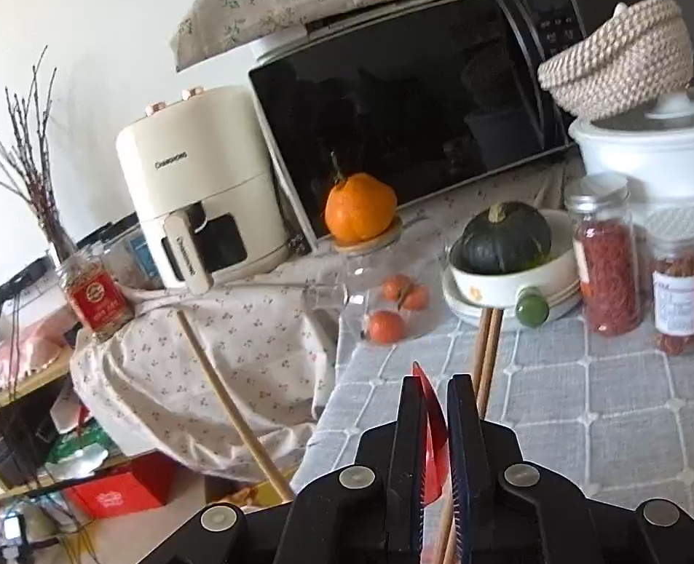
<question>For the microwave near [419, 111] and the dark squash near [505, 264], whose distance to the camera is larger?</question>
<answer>The microwave</answer>
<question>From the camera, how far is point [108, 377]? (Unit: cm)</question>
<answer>64.4 cm</answer>
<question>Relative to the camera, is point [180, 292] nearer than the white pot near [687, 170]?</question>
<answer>Nope</answer>
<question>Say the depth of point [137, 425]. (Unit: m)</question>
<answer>0.655 m</answer>
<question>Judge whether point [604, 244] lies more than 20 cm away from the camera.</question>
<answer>Yep</answer>
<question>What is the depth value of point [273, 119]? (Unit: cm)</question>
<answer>52.2 cm</answer>
